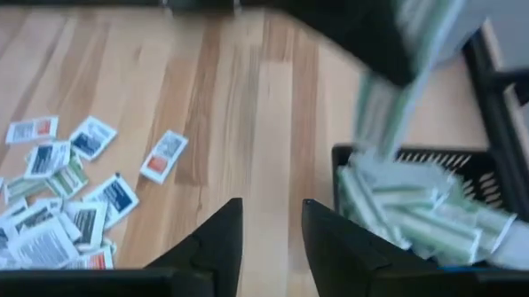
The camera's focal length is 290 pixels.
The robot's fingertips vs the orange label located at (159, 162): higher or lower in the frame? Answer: Lower
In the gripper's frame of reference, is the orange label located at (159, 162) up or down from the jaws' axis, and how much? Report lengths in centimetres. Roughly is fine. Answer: Down 7 cm
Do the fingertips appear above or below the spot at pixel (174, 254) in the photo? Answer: Above
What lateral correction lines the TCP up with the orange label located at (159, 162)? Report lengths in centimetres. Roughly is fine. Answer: Left 11 cm
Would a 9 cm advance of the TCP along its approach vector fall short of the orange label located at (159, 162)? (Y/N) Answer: Y
